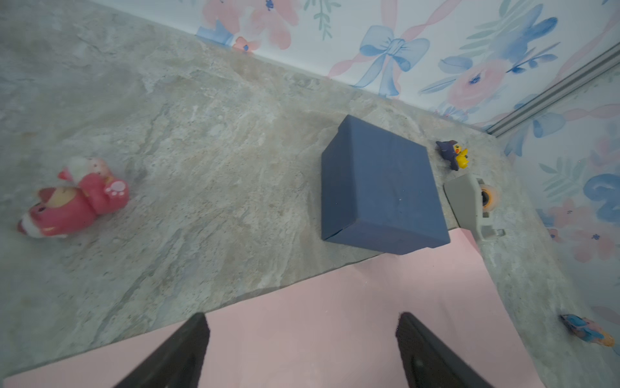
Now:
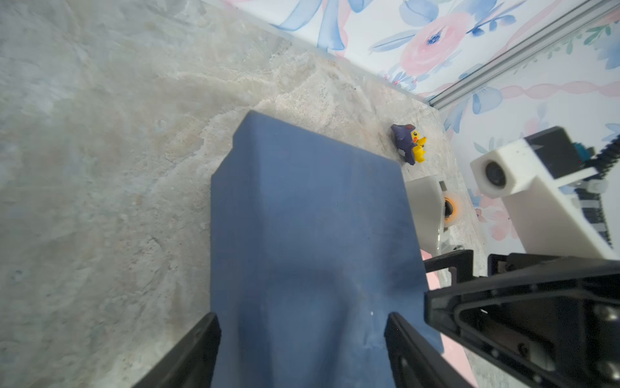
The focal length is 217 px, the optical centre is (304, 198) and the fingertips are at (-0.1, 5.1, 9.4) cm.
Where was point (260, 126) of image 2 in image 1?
[352, 121]
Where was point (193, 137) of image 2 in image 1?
[314, 137]
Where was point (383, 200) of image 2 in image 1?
[411, 161]
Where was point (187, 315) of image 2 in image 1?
[312, 204]
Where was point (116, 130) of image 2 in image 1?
[288, 131]
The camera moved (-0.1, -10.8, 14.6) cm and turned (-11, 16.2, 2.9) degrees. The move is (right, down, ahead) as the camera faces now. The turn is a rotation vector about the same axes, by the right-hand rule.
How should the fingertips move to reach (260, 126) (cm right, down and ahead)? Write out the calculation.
In image 1: (352, 121)
Lens distortion: small, but non-square pixels can throw off triangulation
Estimated depth ≈ 10.0 cm
Right of the camera ≈ -2.1 cm
Down from the camera ≈ -3.1 cm
Offset = (right, down, depth) − fingertips = (-2.1, -3.1, 10.0) − (-0.1, 5.1, 9.4) = (-2.0, -8.2, 0.6) cm
Between the fingers? no
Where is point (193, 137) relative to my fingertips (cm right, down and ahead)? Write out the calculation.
In image 1: (314, 137)
Lens distortion: small
Without the rotation = (314, 137) rotated by (11, -16.2, -2.9) degrees = (245, 87)
Disparity in x = 245 − 193 = 52 px
Pixels from centre = 245 − 304 = -59 px
Depth = (focal length × move right − pixels from centre × move ahead) ÷ disparity = (217 × (-0.1) − (-59) × 14.6) ÷ 52 = (-21.7 − (-861.4)) ÷ 52 = 839.7 ÷ 52 = 16.1 cm
Right of the camera ≈ -8.3 cm
Down from the camera ≈ -4.2 cm
Offset = (right, down, depth) − fingertips = (-8.3, -4.2, 16.1) − (-0.1, 5.1, 9.4) = (-8.2, -9.3, 6.7) cm
Between the fingers? no
